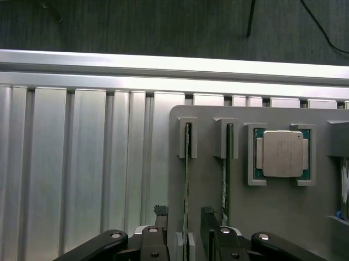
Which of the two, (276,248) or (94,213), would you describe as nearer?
(276,248)

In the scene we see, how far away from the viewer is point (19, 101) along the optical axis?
0.211 meters

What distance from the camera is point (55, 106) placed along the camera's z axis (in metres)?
0.212

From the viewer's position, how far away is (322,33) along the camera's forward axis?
110.5 centimetres

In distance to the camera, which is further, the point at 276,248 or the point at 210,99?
the point at 210,99

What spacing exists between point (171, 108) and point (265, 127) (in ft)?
0.298

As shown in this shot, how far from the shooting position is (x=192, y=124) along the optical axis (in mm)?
186

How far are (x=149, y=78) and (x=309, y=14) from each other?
1.283 meters

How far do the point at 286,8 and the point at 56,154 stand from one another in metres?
1.319

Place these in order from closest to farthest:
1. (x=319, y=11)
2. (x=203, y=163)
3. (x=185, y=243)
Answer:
1. (x=185, y=243)
2. (x=203, y=163)
3. (x=319, y=11)

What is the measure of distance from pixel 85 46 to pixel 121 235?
1.135 m

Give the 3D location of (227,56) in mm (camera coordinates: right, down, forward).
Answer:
(269, -386, 1073)

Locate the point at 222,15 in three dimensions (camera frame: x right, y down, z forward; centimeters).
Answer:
(24.4, -59.5, 108.0)

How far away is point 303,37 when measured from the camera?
1.098 m

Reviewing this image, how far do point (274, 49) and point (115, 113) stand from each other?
1.120 m

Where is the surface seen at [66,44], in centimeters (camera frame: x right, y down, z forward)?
(-52.4, -43.5, 103.9)

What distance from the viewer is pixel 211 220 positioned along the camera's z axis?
116 mm

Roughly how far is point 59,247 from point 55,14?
1.126m

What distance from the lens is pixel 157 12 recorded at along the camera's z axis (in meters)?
1.064

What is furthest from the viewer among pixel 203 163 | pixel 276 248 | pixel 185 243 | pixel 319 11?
pixel 319 11

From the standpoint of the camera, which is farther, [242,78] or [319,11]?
[319,11]

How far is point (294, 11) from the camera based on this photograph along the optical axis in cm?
110.3

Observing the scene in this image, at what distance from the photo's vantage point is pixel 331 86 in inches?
8.97
